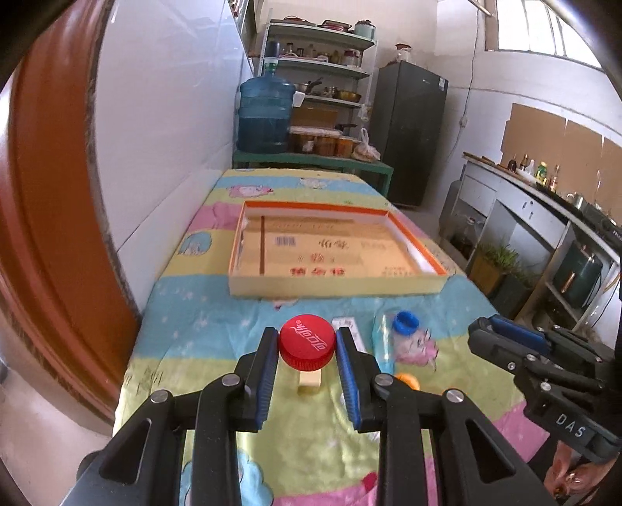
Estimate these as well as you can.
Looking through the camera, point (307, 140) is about 43 inches away.
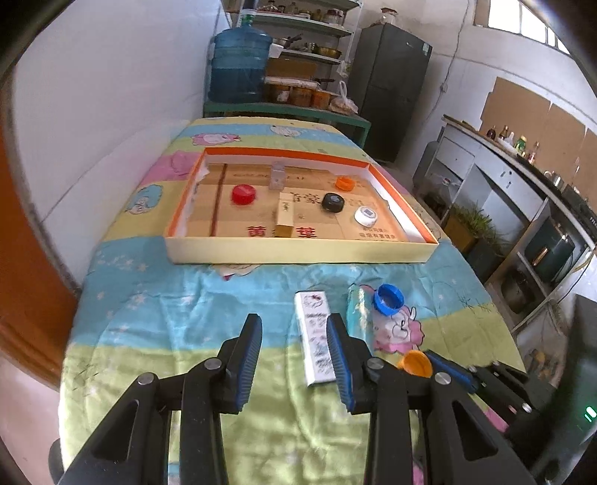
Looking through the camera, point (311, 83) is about 34 inches away.
